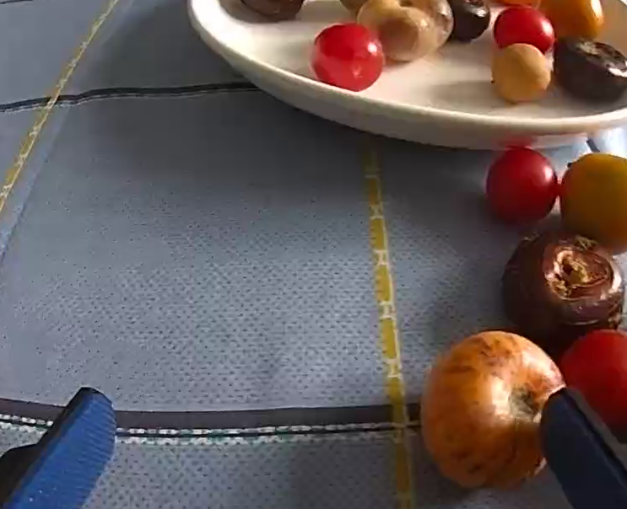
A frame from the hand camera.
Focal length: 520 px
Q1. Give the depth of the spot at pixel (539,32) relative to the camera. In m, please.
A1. 0.225 meters.

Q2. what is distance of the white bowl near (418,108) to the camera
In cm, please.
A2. 16.5 centimeters.

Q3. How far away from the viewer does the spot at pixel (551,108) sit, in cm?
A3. 21.5 centimeters.

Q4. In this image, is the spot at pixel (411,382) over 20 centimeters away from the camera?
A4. No.

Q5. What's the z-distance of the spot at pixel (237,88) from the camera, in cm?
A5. 24.0 centimeters.

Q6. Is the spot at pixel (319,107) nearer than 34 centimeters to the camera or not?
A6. Yes.

